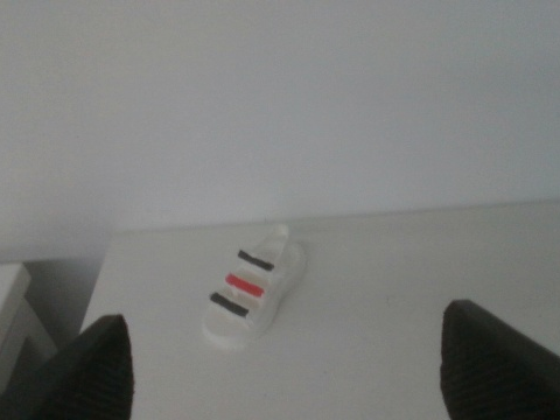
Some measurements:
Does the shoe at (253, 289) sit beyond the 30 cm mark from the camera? Yes.
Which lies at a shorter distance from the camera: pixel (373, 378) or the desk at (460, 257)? pixel (373, 378)
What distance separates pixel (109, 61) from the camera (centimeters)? 48.1
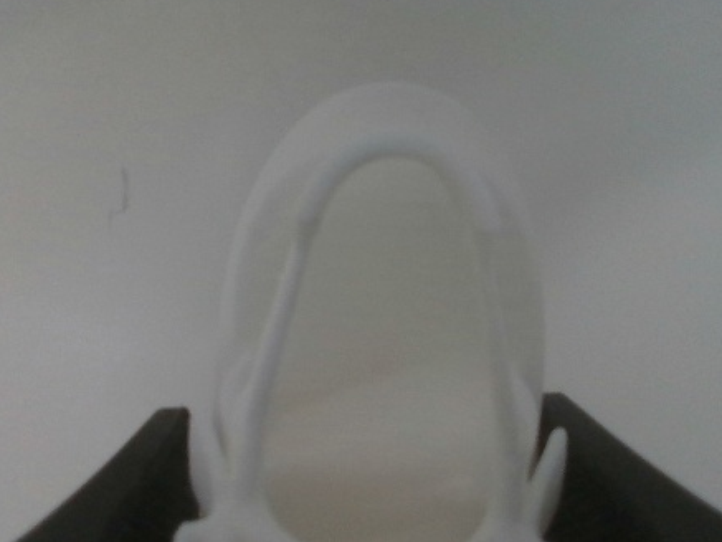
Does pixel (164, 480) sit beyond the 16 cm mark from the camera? No.
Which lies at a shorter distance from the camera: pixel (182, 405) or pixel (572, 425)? pixel (572, 425)
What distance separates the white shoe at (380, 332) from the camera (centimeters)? 13.5
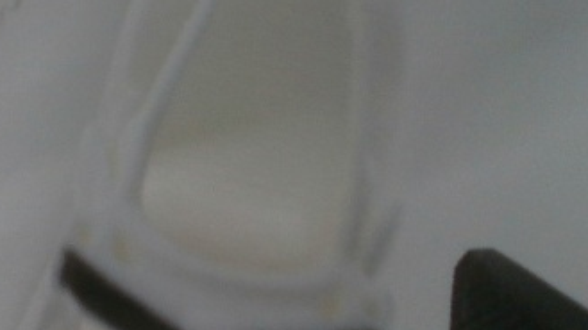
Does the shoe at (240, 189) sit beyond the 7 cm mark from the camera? Yes.
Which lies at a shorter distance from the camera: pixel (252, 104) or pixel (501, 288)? pixel (501, 288)
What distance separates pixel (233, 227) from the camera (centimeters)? 14.5
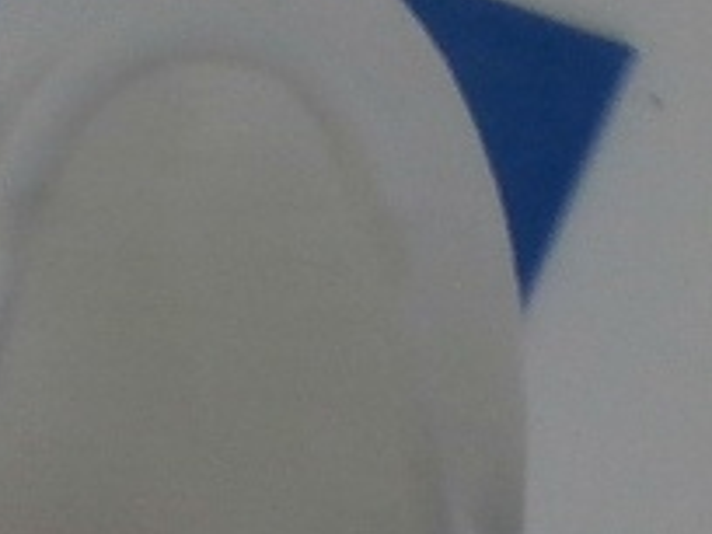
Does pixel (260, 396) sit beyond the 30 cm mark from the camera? No.
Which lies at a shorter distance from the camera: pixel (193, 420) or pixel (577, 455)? pixel (193, 420)
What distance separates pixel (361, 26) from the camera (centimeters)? 21.6
